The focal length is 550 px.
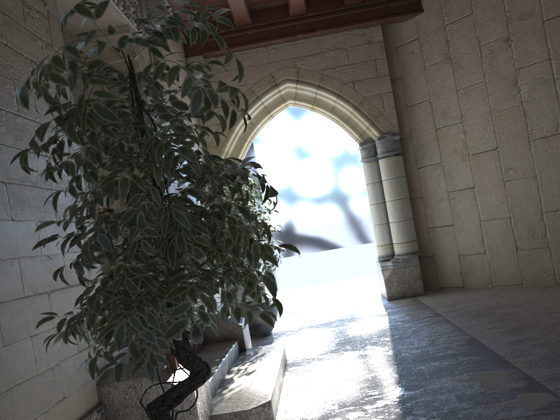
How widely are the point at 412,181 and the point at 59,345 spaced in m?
4.69

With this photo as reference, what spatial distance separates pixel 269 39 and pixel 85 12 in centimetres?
469

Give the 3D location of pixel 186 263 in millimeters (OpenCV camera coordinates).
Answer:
(-274, 156, 1595)

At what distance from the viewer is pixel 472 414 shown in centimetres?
227

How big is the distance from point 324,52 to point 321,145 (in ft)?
6.57

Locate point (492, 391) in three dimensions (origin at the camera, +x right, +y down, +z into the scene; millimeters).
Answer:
(989, 844, 2505)

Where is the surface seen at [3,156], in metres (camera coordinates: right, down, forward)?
(-0.98, -0.19, 1.94)

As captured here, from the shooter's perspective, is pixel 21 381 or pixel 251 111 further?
pixel 251 111

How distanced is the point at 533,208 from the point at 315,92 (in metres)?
2.54

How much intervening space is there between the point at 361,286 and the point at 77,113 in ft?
21.1

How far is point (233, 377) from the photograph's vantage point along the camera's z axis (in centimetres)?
315

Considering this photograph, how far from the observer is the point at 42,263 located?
207cm

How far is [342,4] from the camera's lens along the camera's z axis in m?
5.84

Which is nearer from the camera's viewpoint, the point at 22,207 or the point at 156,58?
the point at 22,207

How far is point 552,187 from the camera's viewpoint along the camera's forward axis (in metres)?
4.98

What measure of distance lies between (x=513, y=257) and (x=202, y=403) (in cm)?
392

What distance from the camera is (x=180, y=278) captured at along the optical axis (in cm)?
146

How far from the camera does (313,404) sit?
9.05 ft

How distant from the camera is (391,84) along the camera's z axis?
6.16 meters

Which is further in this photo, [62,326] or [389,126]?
[389,126]

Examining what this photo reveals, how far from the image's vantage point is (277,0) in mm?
5834

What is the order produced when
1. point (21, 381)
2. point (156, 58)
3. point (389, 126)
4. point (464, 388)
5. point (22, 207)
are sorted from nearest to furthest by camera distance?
point (21, 381) → point (22, 207) → point (464, 388) → point (156, 58) → point (389, 126)

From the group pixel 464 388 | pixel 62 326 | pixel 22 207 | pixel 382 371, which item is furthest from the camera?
pixel 382 371
